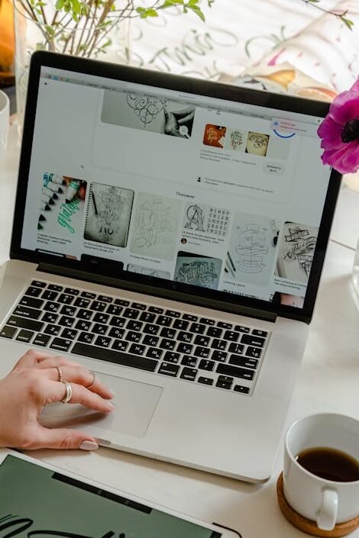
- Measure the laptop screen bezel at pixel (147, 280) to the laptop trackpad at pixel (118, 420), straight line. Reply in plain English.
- Approximately 0.21 metres.
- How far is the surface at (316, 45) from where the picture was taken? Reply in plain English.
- 1.71 metres, roughly.
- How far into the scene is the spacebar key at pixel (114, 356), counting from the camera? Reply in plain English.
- The depth is 1.28 metres.
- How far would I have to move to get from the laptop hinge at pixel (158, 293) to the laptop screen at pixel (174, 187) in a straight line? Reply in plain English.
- Around 0.12 metres, point to point.
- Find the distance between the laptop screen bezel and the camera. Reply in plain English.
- Looks like 1.36 metres.
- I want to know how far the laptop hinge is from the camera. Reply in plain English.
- I'd estimate 1.36 metres.
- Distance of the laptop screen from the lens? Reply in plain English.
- The laptop screen sits about 1.33 metres away.
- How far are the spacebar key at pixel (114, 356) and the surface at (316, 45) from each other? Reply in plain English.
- About 0.64 metres.
